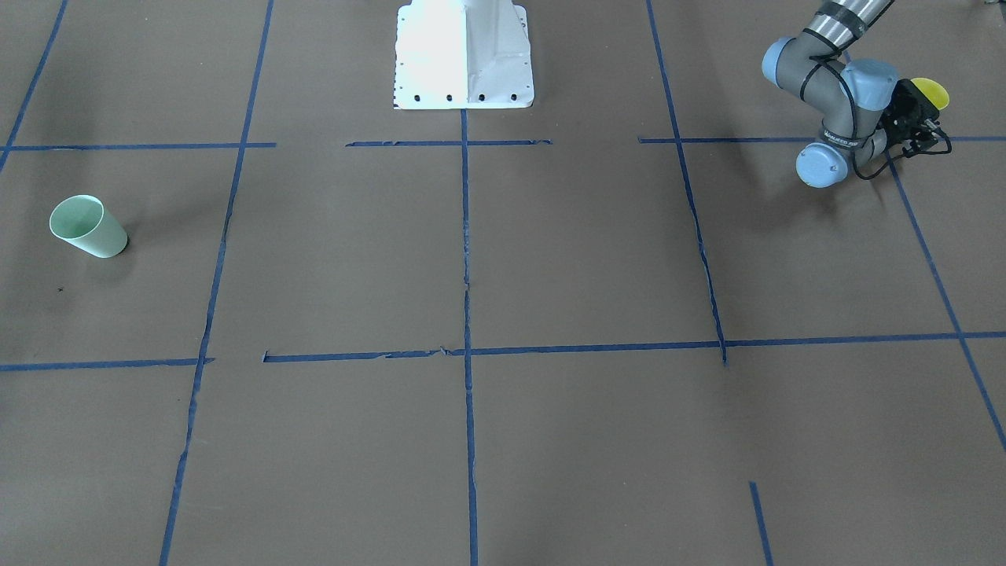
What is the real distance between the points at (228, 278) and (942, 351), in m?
1.15
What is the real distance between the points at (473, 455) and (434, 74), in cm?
70.1
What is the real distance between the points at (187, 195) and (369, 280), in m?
0.36
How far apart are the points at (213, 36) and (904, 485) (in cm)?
142.2
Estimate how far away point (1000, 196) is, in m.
1.01
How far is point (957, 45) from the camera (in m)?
1.16
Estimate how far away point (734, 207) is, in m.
0.96
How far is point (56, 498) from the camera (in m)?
0.73
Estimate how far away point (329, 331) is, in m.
0.84
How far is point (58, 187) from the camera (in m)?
0.92
